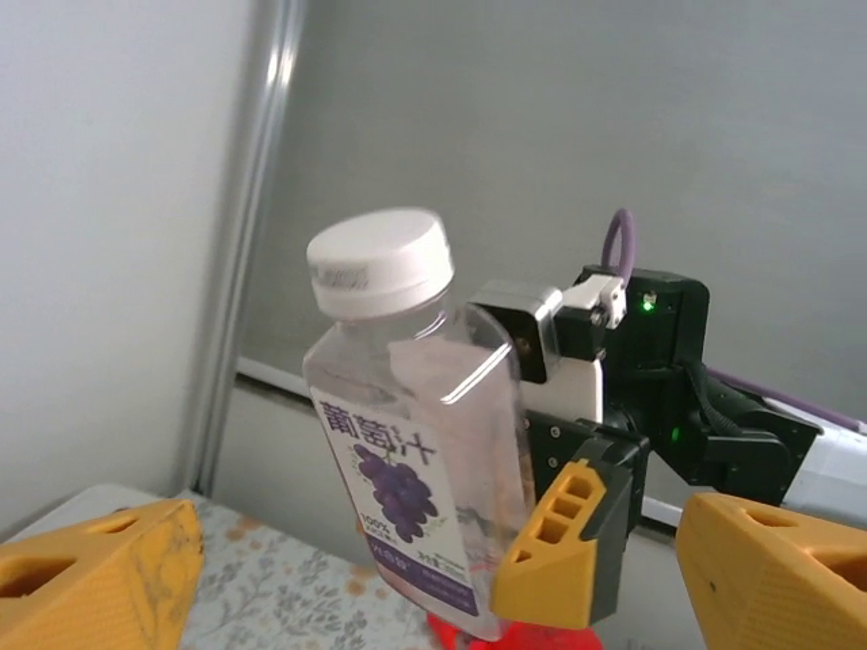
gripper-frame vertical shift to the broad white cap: Up 2.9 cm.
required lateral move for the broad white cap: Left.
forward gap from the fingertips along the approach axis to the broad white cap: 5.7 cm.
